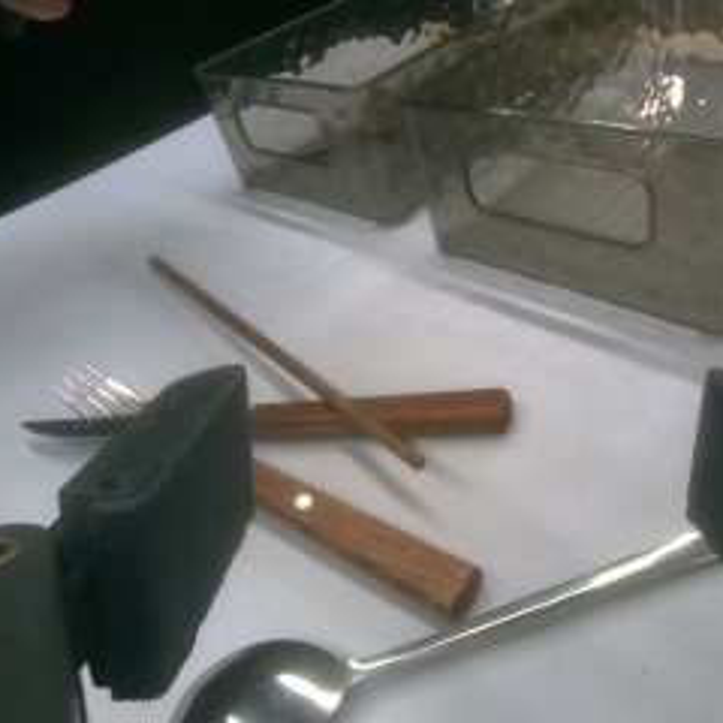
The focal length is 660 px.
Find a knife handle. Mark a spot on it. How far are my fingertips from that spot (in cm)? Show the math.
Where the fingertips would meet: at (463, 399), depth ~ 11.2 cm
Knife handle: at (423, 570), depth ~ 18.4 cm
Forward = object depth - fingertip depth = 18.4 - 11.2 = 7.2 cm
Right of the fingertips ~ -0.6 cm
Down from the fingertips ~ 5.2 cm
Total distance = sqrt(forward**2 + right**2 + down**2) = sqrt(7.2**2 + (-0.6)**2 + 5.2**2) = 8.9 cm
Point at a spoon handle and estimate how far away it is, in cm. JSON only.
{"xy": [676, 555], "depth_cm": 18.2}
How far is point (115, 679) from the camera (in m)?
0.067
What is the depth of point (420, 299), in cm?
29.9
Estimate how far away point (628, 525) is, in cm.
19.3
